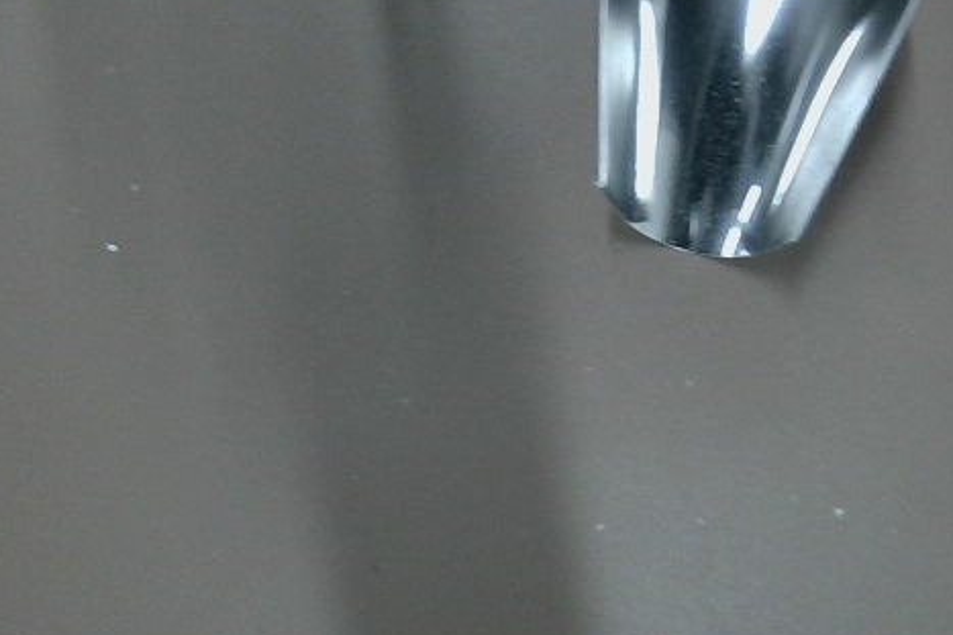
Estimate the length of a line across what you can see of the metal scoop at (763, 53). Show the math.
Physical size ≈ 10.2 cm
Edge pixels: (596, 53), (896, 53)
Size in pixels = 896 − 596 = 300 px
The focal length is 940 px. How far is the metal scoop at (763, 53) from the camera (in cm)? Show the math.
Distance from the camera = focal length × physical size ÷ size in pixels = 940 × 10.2 ÷ 300 = 32.0 cm
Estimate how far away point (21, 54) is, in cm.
33.8
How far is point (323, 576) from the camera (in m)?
0.344
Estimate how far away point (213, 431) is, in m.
0.343
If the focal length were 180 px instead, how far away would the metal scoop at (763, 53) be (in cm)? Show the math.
Distance from the camera = focal length × physical size ÷ size in pixels = 180 × 10.2 ÷ 300 = 6.1 cm
